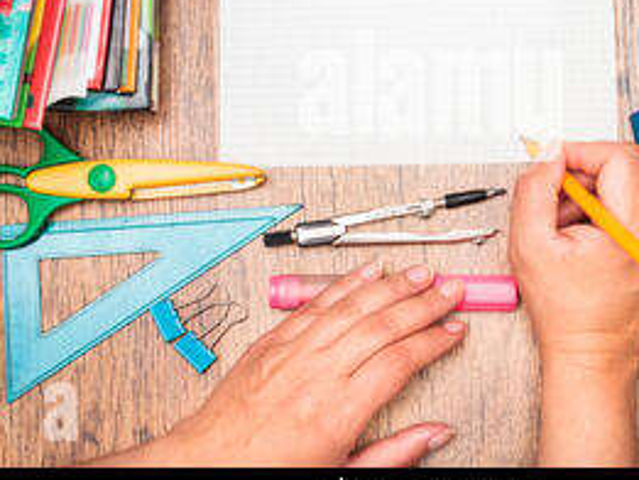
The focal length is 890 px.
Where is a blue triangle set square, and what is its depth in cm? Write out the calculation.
Pixel: (126, 297)
Endpoints: (8, 331), (295, 204)
Apparent size = √((295 - 8)² + (331 - 204)²) = 314 px
Real size ≈ 17.1 cm
Distance = focal length · real size / apparent size = 890 · 17.1 / 314 = 48.5 cm
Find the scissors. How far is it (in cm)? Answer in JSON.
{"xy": [84, 182], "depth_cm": 48.2}
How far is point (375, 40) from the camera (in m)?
0.492
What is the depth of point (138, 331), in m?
0.481
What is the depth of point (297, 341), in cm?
46.7
